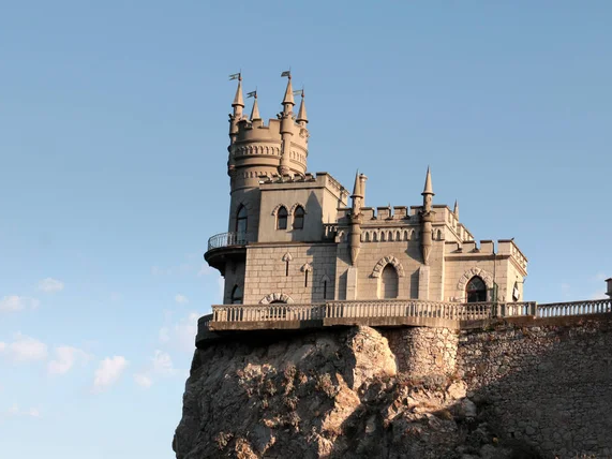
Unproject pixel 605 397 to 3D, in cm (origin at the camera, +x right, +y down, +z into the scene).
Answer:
(1229, 689, 6254)

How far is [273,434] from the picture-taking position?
66065 millimetres

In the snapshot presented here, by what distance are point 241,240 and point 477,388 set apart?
15607 millimetres

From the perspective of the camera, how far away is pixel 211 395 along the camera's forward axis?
2771 inches

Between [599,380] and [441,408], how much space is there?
22.0 feet

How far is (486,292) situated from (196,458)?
15.2m

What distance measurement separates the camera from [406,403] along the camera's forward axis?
210 ft

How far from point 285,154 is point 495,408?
61.1 ft

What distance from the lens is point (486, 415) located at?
64.4m

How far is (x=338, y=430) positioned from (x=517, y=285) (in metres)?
12.8

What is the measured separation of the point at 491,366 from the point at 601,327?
16.8ft

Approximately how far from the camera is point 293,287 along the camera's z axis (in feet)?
238

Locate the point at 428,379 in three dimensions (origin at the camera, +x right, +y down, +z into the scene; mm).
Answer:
(5248, 6422, 65366)

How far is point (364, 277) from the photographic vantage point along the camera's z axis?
71.4 m

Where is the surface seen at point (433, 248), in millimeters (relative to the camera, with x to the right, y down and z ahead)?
(5934, 873, 70802)

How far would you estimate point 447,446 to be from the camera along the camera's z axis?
6255 cm

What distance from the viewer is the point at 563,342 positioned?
6454cm

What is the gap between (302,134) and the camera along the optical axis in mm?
77750
